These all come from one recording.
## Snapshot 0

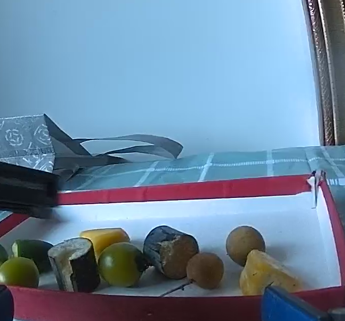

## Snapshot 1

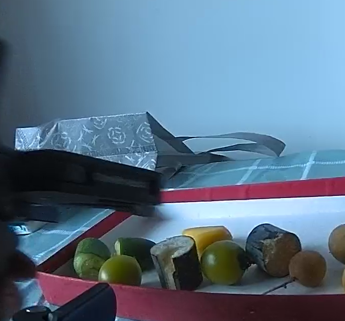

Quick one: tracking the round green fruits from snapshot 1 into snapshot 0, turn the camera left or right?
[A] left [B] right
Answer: A
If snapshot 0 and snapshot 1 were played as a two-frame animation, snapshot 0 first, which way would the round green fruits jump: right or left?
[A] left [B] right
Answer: B
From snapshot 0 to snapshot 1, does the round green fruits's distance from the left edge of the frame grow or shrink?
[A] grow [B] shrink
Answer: A
